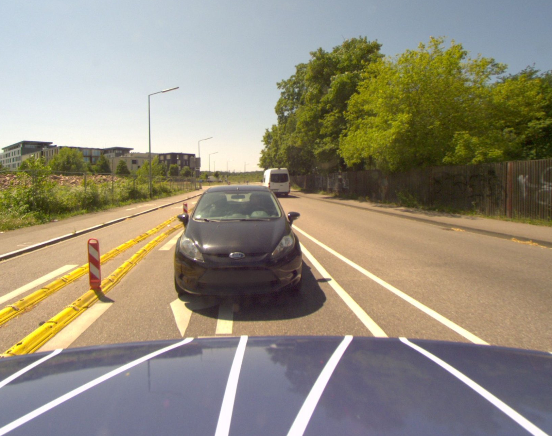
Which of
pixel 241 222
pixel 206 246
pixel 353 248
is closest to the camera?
pixel 206 246

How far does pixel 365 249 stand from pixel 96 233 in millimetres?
8406

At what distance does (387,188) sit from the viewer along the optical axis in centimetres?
1940

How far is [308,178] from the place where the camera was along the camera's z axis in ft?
127

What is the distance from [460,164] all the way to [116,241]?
1310cm

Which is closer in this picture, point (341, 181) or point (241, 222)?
point (241, 222)

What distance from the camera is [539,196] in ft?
35.4

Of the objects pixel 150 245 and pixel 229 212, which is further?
pixel 150 245

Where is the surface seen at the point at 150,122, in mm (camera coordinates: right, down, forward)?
(-9900, -7427, 22704)

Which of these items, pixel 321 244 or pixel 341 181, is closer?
pixel 321 244

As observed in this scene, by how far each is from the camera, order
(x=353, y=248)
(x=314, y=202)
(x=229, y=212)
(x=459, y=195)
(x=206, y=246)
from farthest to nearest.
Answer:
(x=314, y=202)
(x=459, y=195)
(x=353, y=248)
(x=229, y=212)
(x=206, y=246)

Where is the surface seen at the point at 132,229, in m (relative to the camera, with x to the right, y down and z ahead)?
(-5.20, 0.40, 10.75)

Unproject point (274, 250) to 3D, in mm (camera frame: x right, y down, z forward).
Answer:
(-48, 404, 4026)

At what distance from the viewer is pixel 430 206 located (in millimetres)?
15823

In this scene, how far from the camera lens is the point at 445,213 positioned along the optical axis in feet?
46.9

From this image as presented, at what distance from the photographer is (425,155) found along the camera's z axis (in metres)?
14.2

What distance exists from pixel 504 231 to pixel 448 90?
8.55 meters

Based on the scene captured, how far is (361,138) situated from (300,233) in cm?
1073

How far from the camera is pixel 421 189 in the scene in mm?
16378

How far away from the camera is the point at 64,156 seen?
5898 centimetres

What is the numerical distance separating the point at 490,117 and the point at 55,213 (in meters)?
20.5

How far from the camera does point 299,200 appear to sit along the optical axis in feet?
80.8

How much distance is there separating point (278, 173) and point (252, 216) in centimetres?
2092
